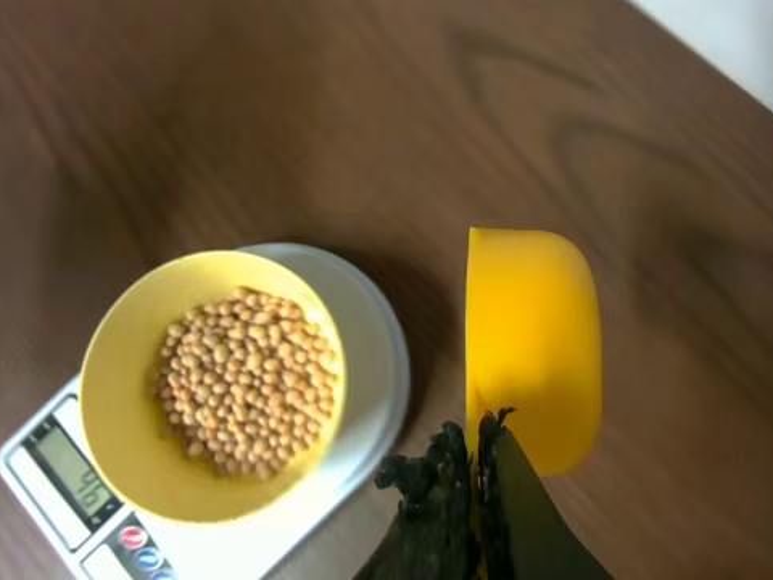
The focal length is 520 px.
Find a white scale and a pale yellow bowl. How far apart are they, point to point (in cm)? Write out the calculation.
White scale: pixel (116, 542), depth ≈ 27.9 cm
Pale yellow bowl: pixel (169, 485), depth ≈ 23.8 cm
Offset in the image plane ≈ 7.0 cm
Depth offset = 27.9 - 23.8 = 4.1 cm
Distance = √(offset in the image plane² + depth offset²) = √(7.0² + 4.1²) = 8.1 cm
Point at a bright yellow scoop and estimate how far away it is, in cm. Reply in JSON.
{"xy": [532, 298], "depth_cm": 12.1}
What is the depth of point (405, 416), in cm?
30.7
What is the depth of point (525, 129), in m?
0.34
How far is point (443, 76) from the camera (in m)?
0.35
